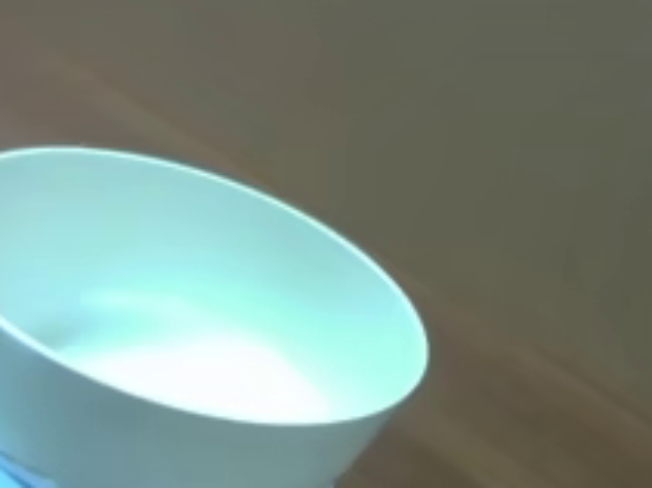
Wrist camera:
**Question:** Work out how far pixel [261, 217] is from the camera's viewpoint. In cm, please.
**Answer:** It's roughly 41.7 cm from the lens.

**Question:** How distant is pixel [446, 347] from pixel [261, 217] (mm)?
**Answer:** Just about 221 mm.

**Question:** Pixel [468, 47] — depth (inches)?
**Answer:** Close to 25.1 in.

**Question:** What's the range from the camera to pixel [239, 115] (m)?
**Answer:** Roughly 0.740 m.

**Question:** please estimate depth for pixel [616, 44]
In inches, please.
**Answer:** It's roughly 23.0 in from the lens.

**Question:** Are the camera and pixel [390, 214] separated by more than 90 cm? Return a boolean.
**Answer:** False

